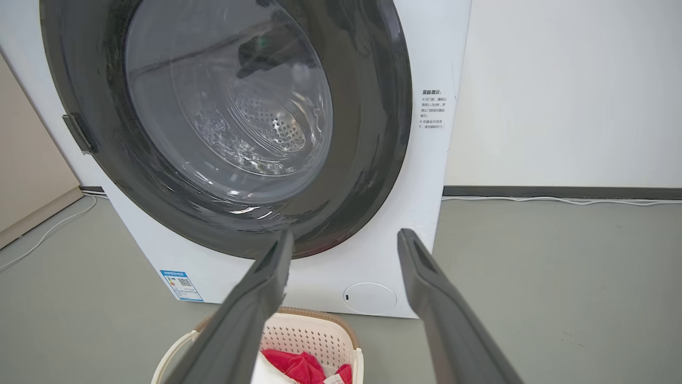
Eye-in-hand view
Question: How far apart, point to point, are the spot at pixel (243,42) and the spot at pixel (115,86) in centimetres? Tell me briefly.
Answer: Roughly 20.0 centimetres in a straight line.

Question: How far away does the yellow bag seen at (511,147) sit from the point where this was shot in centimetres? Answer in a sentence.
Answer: I can't answer that: there isn't a yellow bag in the photo.

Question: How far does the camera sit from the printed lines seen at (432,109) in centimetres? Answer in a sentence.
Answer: The camera is 33.5 centimetres from the printed lines seen at (432,109).

